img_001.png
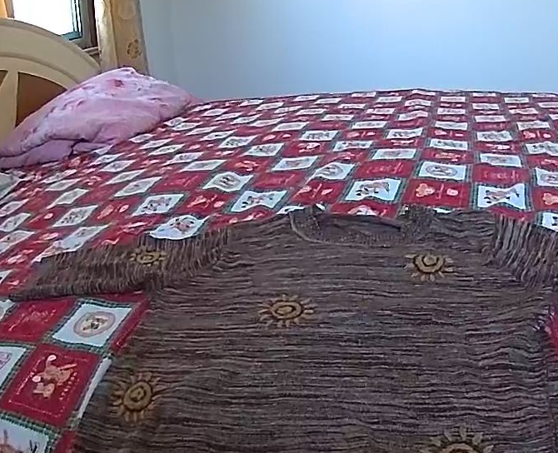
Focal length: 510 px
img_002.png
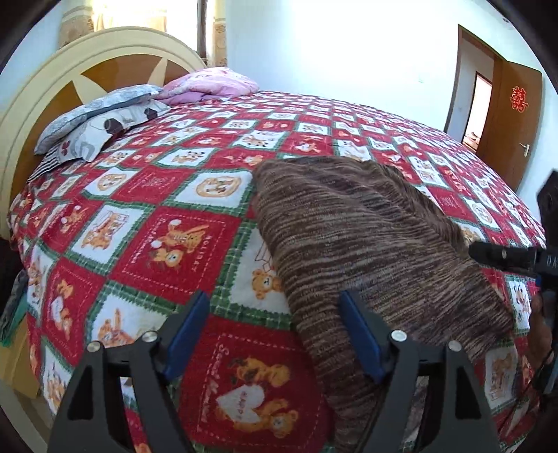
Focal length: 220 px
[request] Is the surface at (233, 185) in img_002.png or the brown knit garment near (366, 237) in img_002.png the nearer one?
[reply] brown knit garment near (366, 237) in img_002.png
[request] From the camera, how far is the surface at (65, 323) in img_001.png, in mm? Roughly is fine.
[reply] 535
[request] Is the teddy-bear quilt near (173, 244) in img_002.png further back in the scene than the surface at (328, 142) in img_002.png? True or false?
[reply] False.
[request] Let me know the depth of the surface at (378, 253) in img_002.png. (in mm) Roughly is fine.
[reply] 131
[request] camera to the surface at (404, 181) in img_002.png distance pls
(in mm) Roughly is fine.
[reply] 202
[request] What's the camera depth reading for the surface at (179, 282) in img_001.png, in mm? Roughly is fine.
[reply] 573
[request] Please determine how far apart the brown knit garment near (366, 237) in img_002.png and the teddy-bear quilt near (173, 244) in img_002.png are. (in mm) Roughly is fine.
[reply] 148
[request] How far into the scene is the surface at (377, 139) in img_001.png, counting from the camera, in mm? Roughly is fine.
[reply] 1037
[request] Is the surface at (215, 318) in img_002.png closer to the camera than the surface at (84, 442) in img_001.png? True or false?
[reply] True.
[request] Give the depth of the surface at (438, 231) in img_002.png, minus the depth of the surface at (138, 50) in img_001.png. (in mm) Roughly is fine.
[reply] -2005
